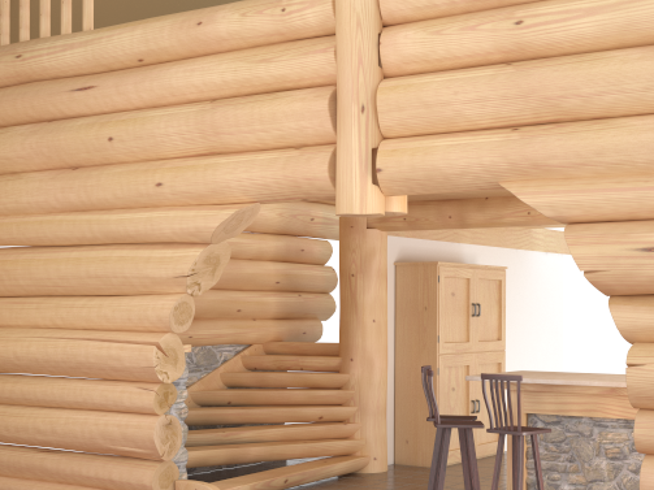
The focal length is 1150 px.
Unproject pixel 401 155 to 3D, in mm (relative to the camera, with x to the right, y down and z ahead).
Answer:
(569, -686, 8925)

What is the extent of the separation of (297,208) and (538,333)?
5.00m

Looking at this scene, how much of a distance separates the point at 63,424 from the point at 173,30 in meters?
3.82

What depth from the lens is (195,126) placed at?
10.1m

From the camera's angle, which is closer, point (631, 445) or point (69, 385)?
point (631, 445)

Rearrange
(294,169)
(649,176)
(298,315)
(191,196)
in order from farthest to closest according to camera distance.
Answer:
(298,315) → (191,196) → (294,169) → (649,176)

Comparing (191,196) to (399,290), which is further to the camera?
(399,290)

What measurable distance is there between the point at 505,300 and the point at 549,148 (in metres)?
6.82

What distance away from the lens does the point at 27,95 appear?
450 inches

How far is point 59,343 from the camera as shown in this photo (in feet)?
35.7

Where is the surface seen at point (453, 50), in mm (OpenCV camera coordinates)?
(950, -1465, 8806)

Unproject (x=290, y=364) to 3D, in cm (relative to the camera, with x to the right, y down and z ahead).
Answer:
(-42, 138, 1323)

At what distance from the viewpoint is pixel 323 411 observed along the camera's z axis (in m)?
12.7

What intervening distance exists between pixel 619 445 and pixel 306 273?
555 centimetres

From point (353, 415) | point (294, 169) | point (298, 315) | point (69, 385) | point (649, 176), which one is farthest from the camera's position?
point (298, 315)

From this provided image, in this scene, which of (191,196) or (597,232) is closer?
(597,232)

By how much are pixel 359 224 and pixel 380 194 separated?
3.90m

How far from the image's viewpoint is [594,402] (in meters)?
9.67

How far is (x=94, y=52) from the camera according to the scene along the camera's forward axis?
430 inches

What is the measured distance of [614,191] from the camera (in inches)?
313

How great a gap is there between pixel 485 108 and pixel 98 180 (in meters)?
3.98

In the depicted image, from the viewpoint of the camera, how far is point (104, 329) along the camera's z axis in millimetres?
10863

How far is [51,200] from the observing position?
438 inches
